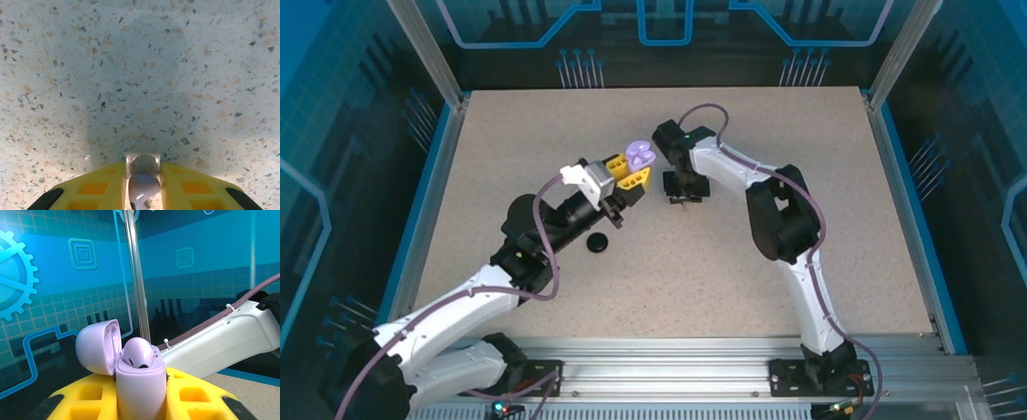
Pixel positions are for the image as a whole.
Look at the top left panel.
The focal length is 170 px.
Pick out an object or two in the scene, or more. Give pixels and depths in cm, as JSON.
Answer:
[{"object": "pale earbud", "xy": [142, 188], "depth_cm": 8.5}]

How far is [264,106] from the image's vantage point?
8.0 cm

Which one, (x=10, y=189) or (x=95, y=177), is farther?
(x=10, y=189)

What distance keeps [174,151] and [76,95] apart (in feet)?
0.185

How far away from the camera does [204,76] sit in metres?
0.077

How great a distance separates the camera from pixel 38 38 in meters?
0.074

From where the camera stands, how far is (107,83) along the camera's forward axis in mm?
79

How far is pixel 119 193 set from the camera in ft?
0.218

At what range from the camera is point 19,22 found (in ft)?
0.236

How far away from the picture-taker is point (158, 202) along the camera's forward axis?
0.099 metres

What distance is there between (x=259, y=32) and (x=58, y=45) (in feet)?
0.282

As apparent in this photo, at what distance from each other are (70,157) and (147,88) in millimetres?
56

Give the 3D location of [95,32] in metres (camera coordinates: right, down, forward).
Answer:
(-0.019, -0.032, 0.072)

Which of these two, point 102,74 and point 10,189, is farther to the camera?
point 10,189

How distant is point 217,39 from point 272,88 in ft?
0.113

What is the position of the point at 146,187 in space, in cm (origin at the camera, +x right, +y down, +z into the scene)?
(0.3, 4.0, 8.5)

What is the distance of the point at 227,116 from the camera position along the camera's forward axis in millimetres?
82
